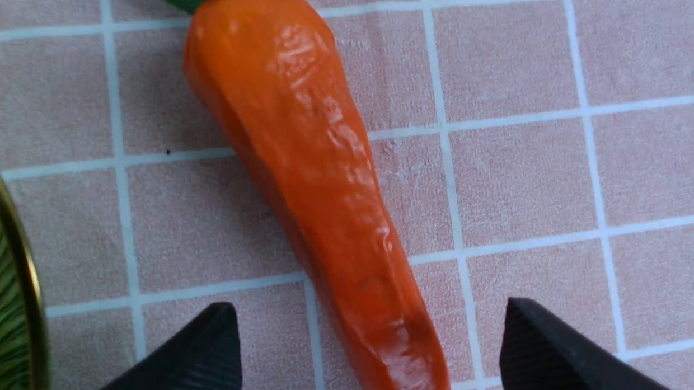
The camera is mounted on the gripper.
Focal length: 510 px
Question: Along the viewing direction, how far away is the surface at (61, 136)?
Answer: 6.7 inches

Question: I want to know how far the surface at (179, 238) is from the camera.
Answer: 6.8 inches

Question: Depth to the surface at (568, 226), please.
Answer: 7.3 inches

